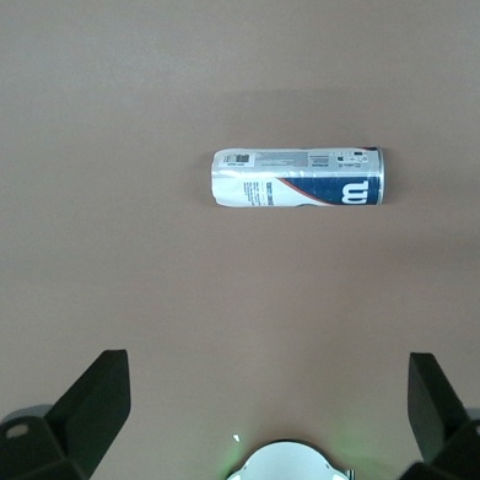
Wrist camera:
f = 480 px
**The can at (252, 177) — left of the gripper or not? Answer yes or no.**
Yes

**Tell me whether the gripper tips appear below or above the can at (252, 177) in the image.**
Below

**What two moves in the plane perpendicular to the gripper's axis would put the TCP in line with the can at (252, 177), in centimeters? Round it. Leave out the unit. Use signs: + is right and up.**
[-5, 5]

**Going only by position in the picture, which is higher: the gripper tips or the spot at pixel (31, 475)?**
The gripper tips

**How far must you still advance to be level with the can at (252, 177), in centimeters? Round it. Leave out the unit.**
42

